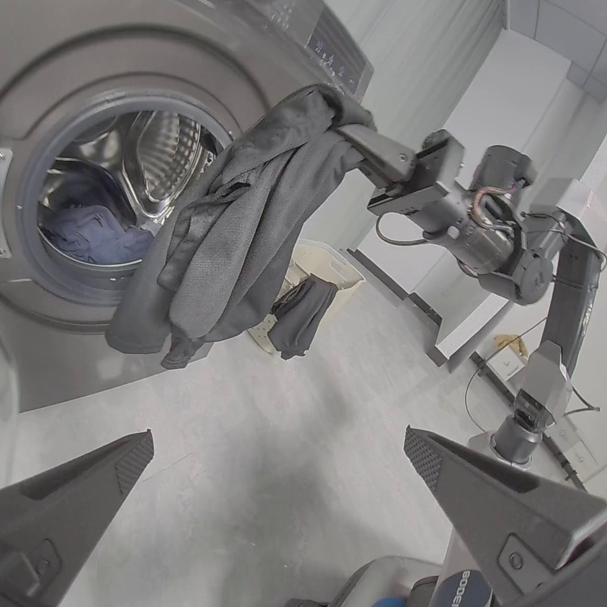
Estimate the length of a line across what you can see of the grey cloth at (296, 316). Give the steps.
Real span ≈ 25.8 cm
Edge pixels: (279, 351), (317, 276)
Span in the image = √((317 − 279)² + (351 − 276)²) = 84 px
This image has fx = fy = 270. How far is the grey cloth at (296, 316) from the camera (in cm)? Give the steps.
Depth = focal length × real span ÷ span in the image = 270 × 25.8 ÷ 84 = 82.9 cm
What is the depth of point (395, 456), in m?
0.867
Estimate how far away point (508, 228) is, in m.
0.203
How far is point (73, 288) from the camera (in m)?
0.333
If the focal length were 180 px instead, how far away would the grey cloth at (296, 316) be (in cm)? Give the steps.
Depth = focal length × real span ÷ span in the image = 180 × 25.8 ÷ 84 = 55.3 cm
